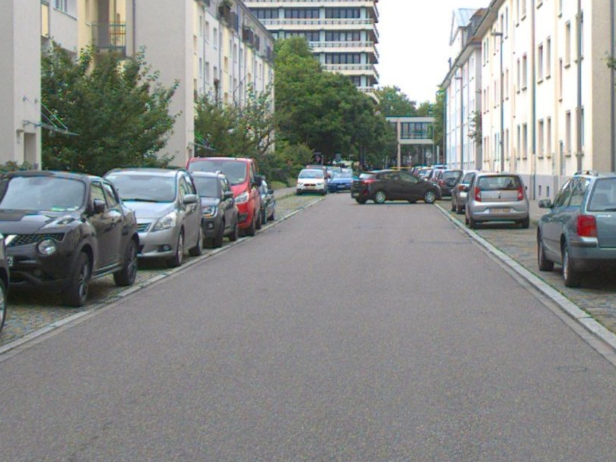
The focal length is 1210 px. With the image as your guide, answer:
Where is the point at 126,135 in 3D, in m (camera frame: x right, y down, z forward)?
(-5.63, -2.86, 38.22)

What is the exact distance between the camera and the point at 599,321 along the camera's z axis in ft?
40.1

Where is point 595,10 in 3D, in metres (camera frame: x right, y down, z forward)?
(9.11, -6.67, 37.44)

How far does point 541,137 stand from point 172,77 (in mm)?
16268

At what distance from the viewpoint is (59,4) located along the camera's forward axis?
1937 inches

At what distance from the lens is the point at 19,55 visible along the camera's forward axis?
29.3m

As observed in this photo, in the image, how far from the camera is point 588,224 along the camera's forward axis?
1508 centimetres

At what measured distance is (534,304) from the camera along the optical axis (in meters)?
13.9

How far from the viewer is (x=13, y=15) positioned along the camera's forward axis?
95.0 ft

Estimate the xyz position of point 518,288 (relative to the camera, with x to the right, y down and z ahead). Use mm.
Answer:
(2765, 723, 15719)

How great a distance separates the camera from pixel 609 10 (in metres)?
37.4

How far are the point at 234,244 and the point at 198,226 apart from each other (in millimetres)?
4514

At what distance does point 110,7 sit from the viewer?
56.7m

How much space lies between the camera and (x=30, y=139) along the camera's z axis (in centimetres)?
3093
